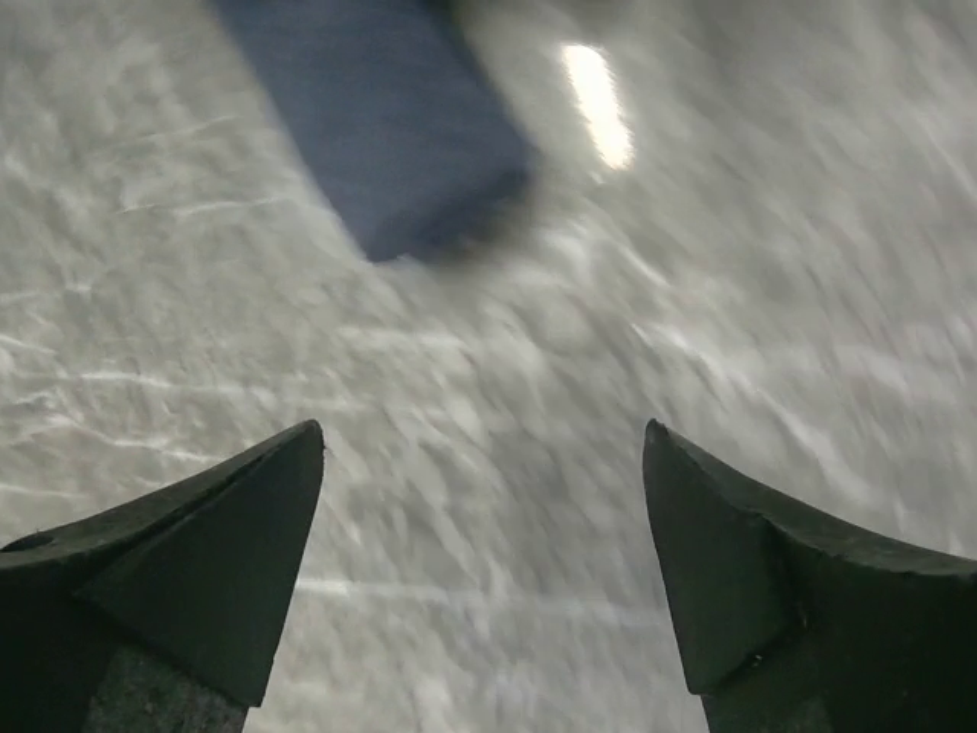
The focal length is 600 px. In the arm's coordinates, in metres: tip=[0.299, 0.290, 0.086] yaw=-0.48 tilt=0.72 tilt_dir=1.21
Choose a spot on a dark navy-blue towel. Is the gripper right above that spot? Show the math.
Dark navy-blue towel: at (408, 141)
Going straight down, the gripper lands at: (510, 380)
Gap right in the picture ≈ -0.028 m
Gap up in the picture ≈ 0.079 m
Picture right, in the arm's axes = (cos(yaw), sin(yaw)) = (cos(-0.48), sin(-0.48)) = (0.887, -0.462)
Picture up, in the arm's axes = (-sin(yaw), cos(yaw)) = (0.462, 0.887)
Move = gap right · picture right + gap up · picture up = -0.028 · (0.887, -0.462) + 0.079 · (0.462, 0.887) = (0.012, 0.083) m
Goal = tip + move = (0.299, 0.290) + (0.012, 0.083) = (0.311, 0.373) m
Distance to move = √(0.012² + 0.083²) = 0.084 m
Lined up (within 0.02 m)? 0.084 ≥ 0.02, so no
